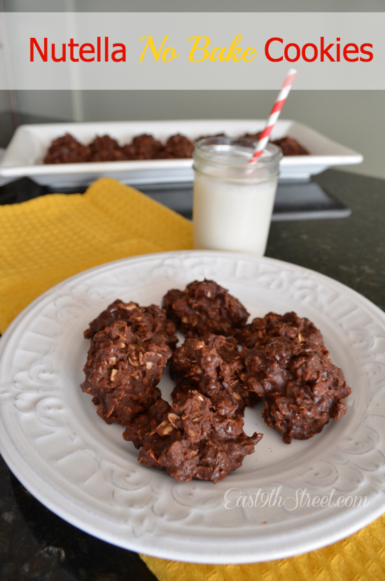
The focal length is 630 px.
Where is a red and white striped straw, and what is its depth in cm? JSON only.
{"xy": [274, 115], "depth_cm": 49.0}
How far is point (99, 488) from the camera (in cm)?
33.5
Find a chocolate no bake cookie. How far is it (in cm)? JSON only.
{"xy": [192, 440], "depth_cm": 35.4}
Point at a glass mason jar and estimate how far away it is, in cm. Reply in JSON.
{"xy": [233, 194], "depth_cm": 52.1}
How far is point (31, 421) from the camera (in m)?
0.361
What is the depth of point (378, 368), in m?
0.413
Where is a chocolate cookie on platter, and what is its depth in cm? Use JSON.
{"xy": [66, 151], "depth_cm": 70.1}
